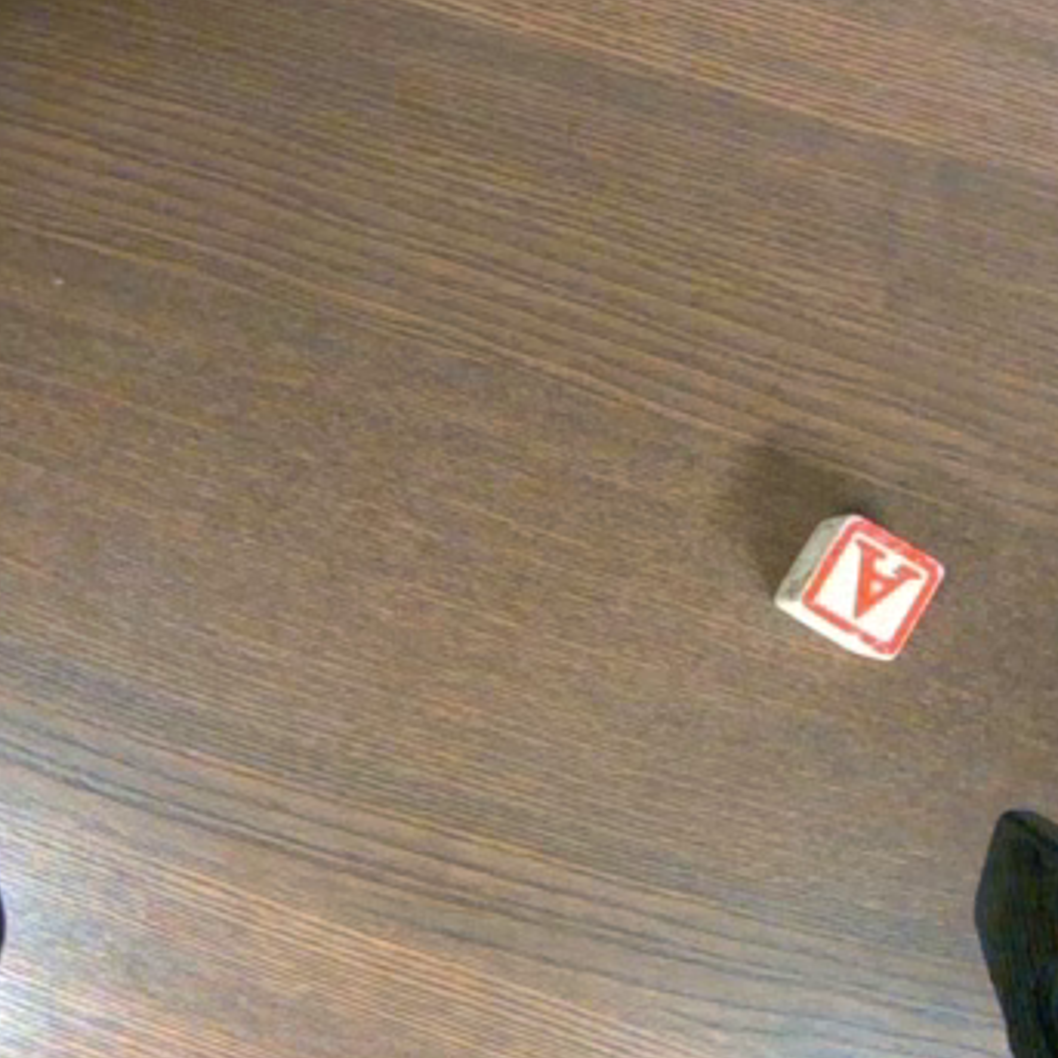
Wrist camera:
Question: Determine the physical width of the cube at (859, 584). (Unit: cm)
Answer: 3.5 centimetres

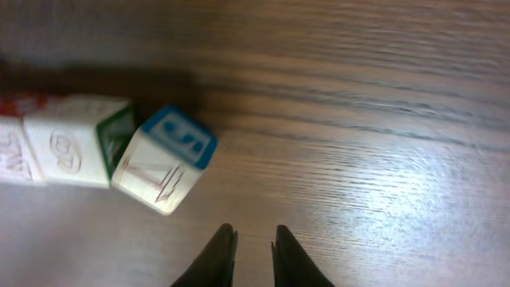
Question: Determine the physical width of the block at (169, 152). (Unit: cm)
Answer: 2.9 centimetres

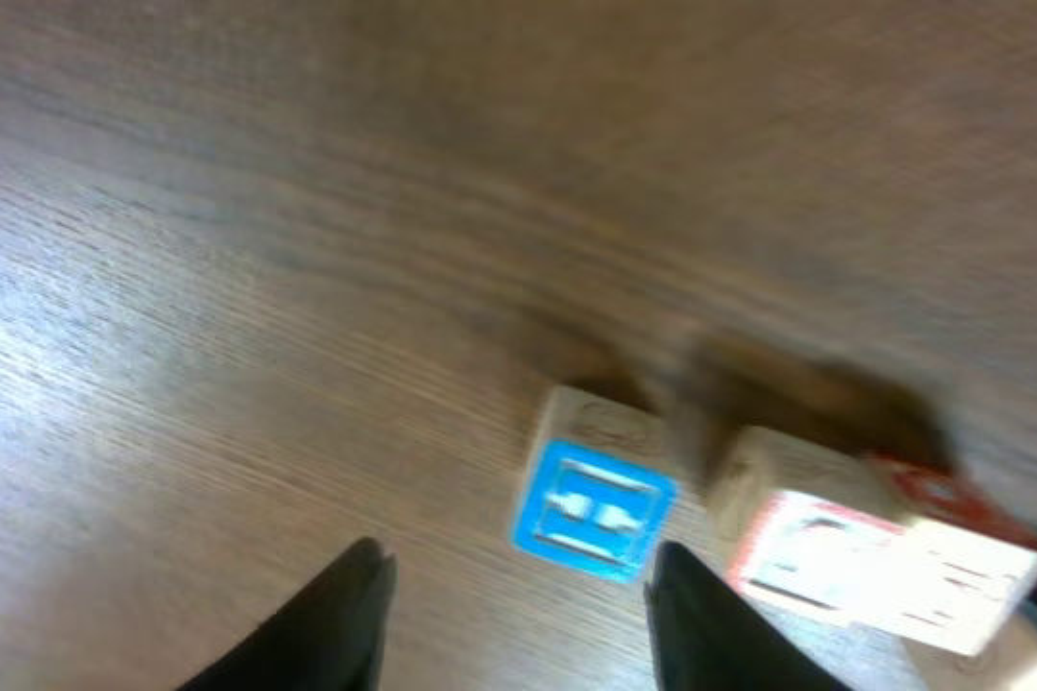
Question: Determine the physical width of the blue-faced block at (596, 505). (Unit: cm)
Answer: 3.1 centimetres

